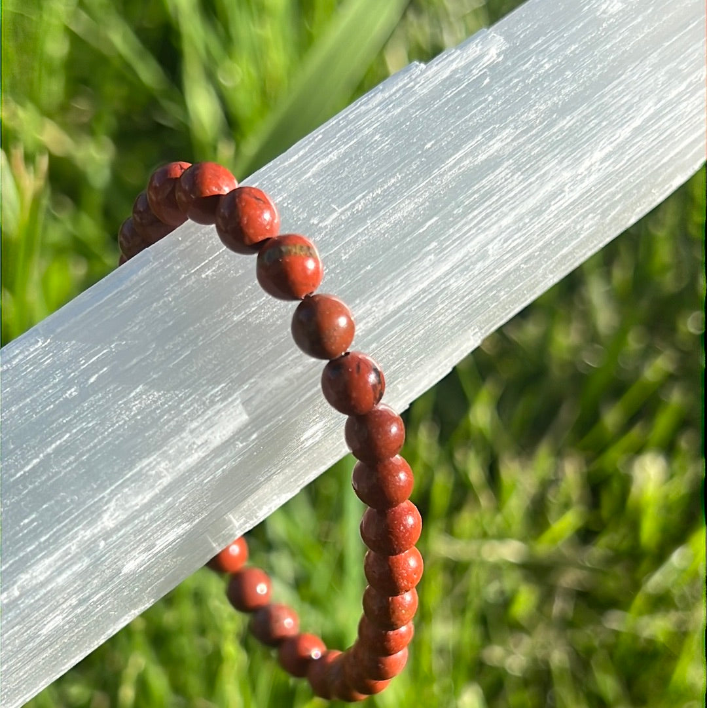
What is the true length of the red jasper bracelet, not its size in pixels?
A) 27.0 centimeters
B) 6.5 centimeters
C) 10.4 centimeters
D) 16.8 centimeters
B
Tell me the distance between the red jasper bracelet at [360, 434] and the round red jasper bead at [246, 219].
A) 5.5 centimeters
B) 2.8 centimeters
B
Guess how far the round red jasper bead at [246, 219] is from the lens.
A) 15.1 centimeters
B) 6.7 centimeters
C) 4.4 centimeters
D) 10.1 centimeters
A
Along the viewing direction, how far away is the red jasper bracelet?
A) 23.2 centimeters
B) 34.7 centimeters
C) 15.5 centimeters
C
